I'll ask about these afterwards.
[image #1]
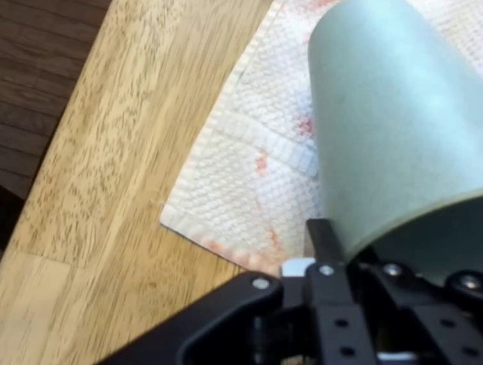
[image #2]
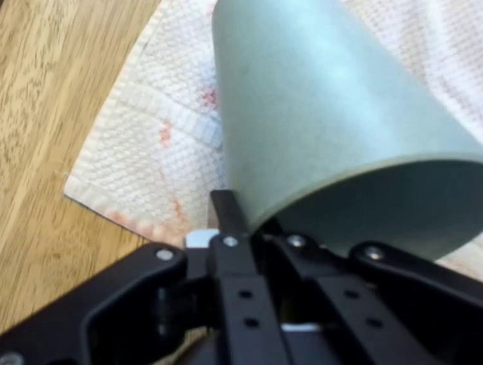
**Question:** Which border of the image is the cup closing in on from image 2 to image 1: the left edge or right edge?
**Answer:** Right edge

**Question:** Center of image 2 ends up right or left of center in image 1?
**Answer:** Right

